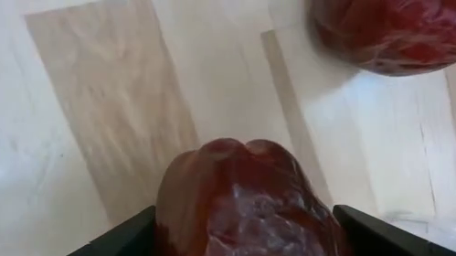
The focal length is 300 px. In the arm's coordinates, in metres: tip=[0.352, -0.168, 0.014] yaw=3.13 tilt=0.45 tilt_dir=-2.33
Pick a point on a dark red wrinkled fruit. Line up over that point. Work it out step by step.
Dark red wrinkled fruit: pixel (246, 247)
Going straight down, the gripper lands at: (253, 219)
Error right in the picture: about -0.016 m
Error up in the picture: about 0.000 m
Picture right, in the arm's axes = (cos(yaw), sin(yaw)) = (cos(3.13), sin(3.13)) = (-1.000, 0.012)
Picture up, in the arm's axes = (-sin(yaw), cos(yaw)) = (-0.012, -1.000)
Move = error right * picture right + error up * picture up = -0.016 * (-1.000, 0.012) + 0.000 * (-0.012, -1.000) = (0.016, 0.000) m
New position = tip + move = (0.352, -0.168) + (0.016, 0.000) = (0.368, -0.168) m
Distance to move = sqrt(0.016^2 + 0.000^2) = 0.016 m
Lined up to begin with (within 0.02 m)? 0.016 < 0.02, so yes
